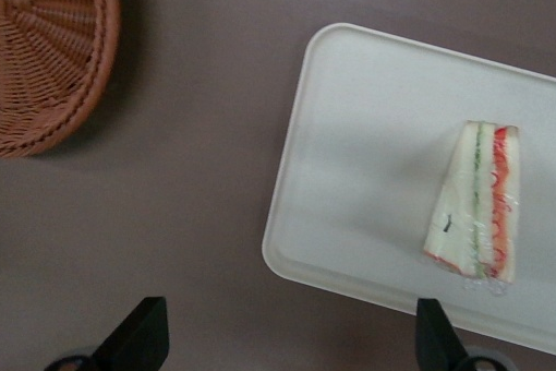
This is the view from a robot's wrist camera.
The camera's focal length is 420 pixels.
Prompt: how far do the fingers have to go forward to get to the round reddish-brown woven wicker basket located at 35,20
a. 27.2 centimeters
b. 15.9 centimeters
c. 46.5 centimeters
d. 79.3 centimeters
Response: a

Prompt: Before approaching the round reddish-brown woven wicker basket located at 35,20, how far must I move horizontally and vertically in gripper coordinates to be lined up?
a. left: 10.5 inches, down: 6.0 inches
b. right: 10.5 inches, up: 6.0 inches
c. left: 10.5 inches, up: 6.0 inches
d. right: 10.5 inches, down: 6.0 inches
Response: c

